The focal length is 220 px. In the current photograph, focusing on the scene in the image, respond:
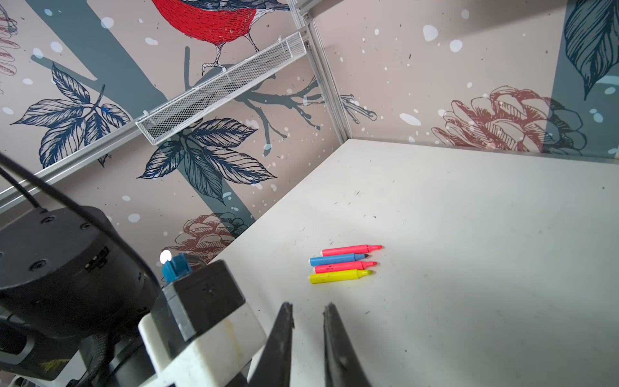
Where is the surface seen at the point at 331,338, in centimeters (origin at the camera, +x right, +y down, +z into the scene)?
(0.7, 4.6, 7.1)

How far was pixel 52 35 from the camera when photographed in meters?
0.42

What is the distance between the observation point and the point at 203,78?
579 mm

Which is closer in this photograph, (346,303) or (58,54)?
(346,303)

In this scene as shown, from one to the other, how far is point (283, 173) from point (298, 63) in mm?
340

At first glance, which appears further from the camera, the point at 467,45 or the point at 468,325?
the point at 467,45

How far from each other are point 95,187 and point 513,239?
2.716 feet

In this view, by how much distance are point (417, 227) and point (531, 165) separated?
234 millimetres

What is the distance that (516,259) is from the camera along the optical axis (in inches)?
12.04

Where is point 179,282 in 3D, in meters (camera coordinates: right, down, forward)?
(-0.057, 0.038, 0.096)

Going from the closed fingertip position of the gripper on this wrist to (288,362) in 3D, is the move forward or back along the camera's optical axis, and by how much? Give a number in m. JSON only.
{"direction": "back", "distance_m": 0.029}

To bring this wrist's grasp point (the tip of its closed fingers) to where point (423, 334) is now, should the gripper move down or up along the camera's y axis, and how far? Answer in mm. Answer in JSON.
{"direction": "down", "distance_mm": 129}

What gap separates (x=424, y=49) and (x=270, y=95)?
429mm

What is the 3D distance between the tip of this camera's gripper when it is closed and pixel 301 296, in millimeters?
345

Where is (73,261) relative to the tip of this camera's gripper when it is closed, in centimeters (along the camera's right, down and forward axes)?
(-13.0, -1.3, 2.7)

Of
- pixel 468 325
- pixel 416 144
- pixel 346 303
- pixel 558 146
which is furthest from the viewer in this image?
pixel 416 144

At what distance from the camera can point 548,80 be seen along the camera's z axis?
381mm

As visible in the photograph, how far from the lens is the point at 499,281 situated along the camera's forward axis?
0.971 feet

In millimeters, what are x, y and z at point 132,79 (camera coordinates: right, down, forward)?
(-408, -239, 501)

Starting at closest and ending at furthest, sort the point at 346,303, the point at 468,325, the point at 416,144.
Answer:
1. the point at 468,325
2. the point at 346,303
3. the point at 416,144

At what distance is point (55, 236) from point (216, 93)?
1.658ft

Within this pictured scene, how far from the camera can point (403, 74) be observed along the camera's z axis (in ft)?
1.86

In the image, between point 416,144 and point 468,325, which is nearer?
point 468,325

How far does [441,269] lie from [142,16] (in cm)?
77.0

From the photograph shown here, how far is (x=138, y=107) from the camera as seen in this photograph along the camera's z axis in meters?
0.52

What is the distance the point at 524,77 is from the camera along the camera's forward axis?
0.40 meters

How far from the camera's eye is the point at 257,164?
710 millimetres
